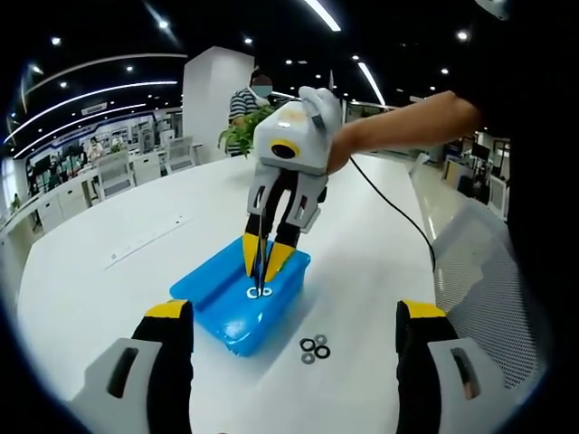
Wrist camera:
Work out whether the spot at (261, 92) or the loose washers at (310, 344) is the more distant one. the spot at (261, 92)
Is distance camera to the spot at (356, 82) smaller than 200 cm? no
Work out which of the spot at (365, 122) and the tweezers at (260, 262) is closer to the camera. the tweezers at (260, 262)
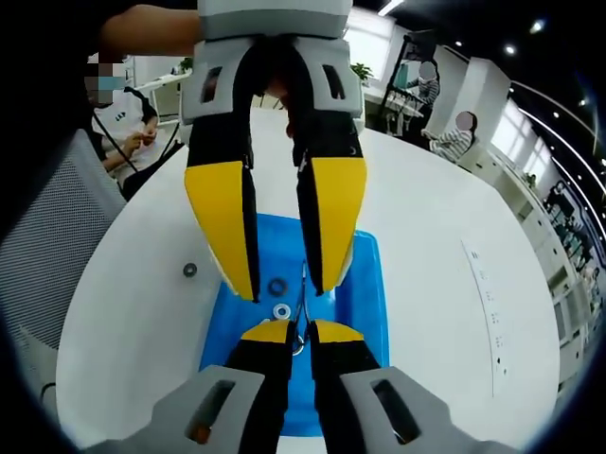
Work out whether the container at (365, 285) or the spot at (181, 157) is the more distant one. the spot at (181, 157)
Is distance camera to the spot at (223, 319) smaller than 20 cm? yes
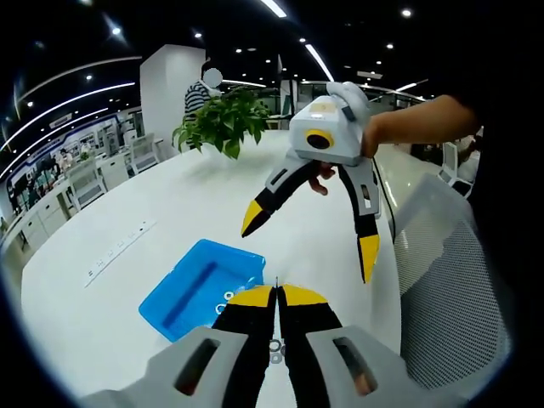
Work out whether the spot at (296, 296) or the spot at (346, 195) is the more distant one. the spot at (346, 195)
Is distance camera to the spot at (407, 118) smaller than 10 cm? no
